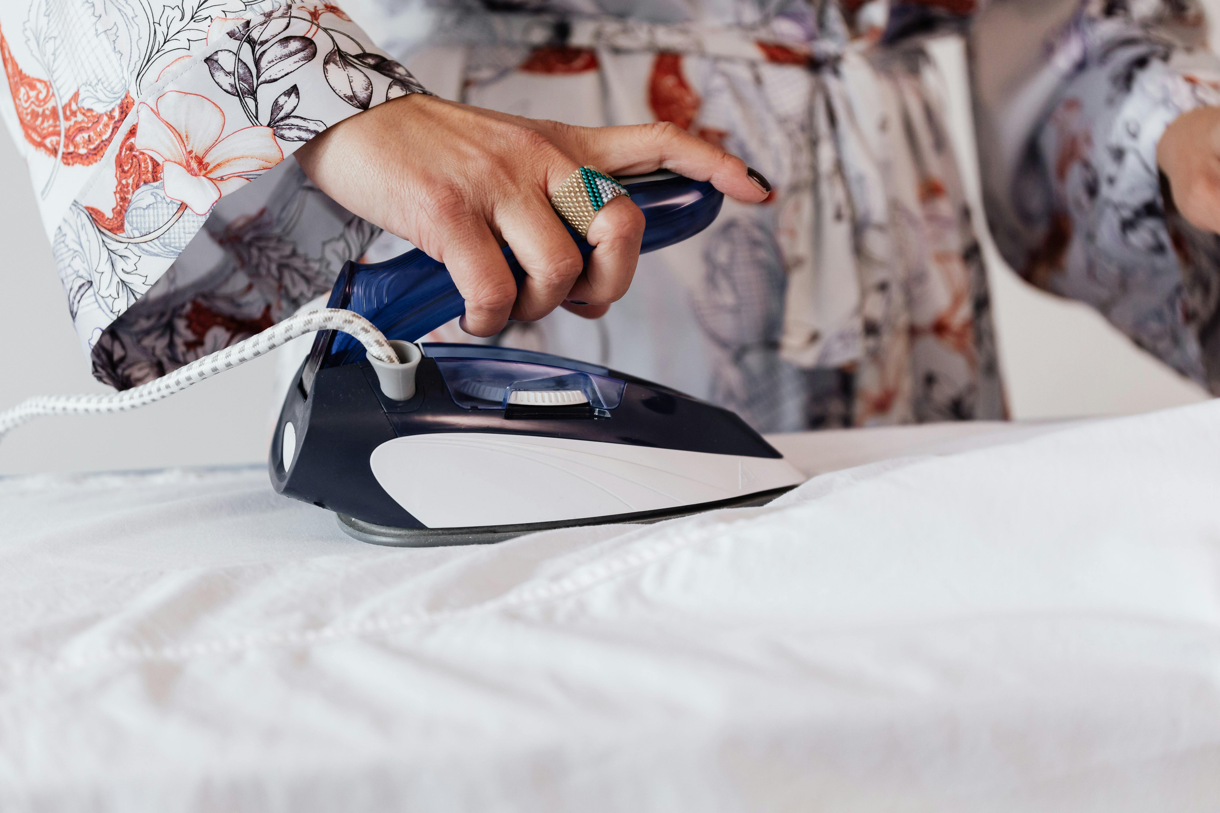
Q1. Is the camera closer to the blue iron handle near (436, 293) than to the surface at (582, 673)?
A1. no

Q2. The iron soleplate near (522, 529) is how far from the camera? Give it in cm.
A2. approx. 40.2 cm

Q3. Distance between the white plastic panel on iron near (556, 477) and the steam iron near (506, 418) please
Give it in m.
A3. approx. 0.031 m

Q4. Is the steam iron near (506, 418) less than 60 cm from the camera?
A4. yes

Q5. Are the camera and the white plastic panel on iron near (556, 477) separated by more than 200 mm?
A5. yes

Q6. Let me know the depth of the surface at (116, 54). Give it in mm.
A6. approx. 404 mm

